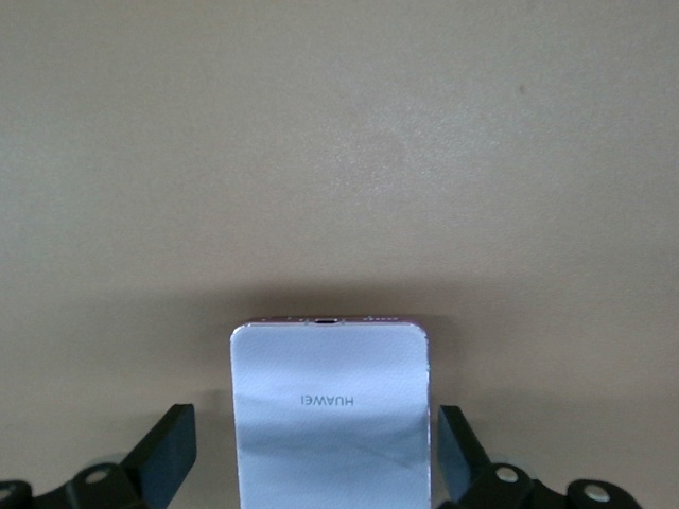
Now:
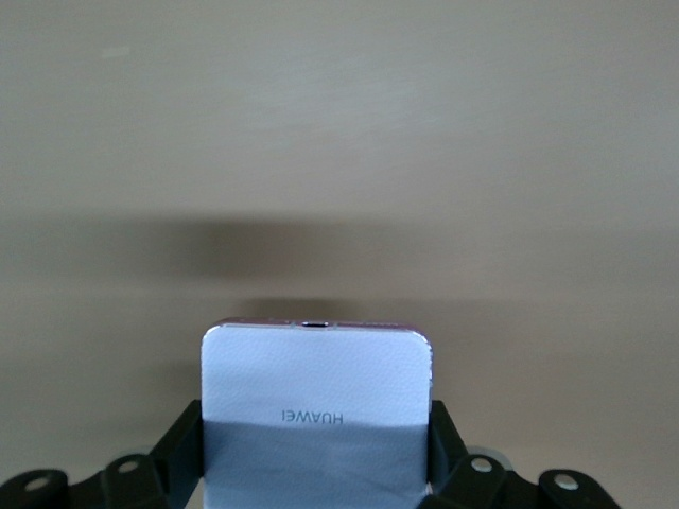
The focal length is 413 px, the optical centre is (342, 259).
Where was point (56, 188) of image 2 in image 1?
[203, 85]
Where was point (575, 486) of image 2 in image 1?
on the gripper
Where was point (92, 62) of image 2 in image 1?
out of view
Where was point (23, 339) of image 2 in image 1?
[173, 273]
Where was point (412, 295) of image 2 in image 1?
[652, 164]
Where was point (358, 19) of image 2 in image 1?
out of view
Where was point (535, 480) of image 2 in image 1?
on the gripper
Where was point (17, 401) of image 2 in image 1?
[169, 351]
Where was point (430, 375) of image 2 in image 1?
moved
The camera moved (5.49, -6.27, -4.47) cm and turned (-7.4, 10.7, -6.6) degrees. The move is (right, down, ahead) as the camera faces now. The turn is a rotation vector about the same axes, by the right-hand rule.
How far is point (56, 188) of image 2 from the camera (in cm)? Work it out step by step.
Match in image 1: (203, 85)
Lens distortion: small
Without the rotation = (203, 85) rotated by (7.4, -10.7, 6.6) degrees = (125, -23)
Shift in y = -23 - 188 = -211 px
Pixels from centre = -23 - 259 = -282 px
Depth = (focal length · move down - pixels from centre · move ahead) / shift = (413 · (-6.27) - (-282) · (-4.47)) / (-211) = (-2589.51 - 1260.54) / (-211) = -3850.05 / (-211) = 18.2 cm
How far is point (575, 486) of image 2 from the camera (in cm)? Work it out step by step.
Match in image 1: it moves with the camera, so can't triangulate
Estimated depth ≈ 9.6 cm
